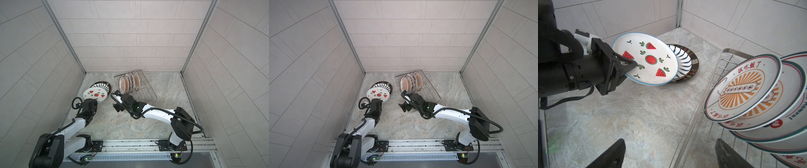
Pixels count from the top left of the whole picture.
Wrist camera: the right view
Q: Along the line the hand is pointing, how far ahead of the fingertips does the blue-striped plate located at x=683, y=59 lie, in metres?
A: 0.360m.
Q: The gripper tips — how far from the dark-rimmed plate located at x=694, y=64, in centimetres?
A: 35.2cm.
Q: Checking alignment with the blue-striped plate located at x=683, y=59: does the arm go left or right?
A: Right.
